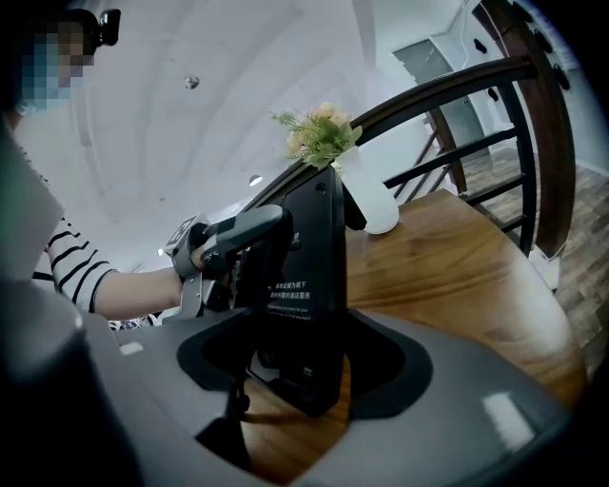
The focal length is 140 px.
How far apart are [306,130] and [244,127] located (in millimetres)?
4525

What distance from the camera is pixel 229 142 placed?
3493 millimetres

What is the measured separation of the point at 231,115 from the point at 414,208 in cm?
443.0

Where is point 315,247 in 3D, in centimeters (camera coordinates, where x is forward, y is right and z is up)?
(11.1, 0.9, -0.6)

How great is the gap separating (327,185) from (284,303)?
0.358ft

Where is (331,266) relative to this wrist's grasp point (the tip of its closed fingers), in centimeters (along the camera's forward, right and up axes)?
(-0.6, 2.7, 3.4)

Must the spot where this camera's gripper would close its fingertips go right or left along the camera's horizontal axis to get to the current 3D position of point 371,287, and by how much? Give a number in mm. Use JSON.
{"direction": "right", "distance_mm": 125}

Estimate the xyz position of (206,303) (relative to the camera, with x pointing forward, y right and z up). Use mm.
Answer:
(125, -100, -66)

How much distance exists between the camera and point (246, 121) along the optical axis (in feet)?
10.20

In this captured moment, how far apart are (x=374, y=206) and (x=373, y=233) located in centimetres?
7.3

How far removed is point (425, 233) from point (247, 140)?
5.02m

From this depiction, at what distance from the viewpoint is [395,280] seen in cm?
21.0

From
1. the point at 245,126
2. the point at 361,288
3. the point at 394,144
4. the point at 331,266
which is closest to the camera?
the point at 331,266

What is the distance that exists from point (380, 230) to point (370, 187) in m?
0.11

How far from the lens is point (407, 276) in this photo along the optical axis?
20.0cm

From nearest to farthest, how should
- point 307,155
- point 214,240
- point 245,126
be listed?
point 214,240, point 307,155, point 245,126

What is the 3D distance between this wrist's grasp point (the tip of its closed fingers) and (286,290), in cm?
1.5

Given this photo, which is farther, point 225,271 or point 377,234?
point 377,234

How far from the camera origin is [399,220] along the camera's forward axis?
348 mm

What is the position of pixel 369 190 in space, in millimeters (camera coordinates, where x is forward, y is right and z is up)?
(308, 154, 115)

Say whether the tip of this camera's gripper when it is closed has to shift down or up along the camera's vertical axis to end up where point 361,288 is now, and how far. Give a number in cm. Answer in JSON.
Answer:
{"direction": "down", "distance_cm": 3.4}

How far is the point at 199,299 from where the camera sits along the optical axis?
0.13 m

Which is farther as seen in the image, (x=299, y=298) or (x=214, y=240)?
(x=214, y=240)

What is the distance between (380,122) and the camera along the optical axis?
0.37m

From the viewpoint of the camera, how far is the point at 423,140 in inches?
51.01

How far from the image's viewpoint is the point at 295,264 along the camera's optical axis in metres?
0.11

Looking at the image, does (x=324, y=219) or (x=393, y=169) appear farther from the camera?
(x=393, y=169)
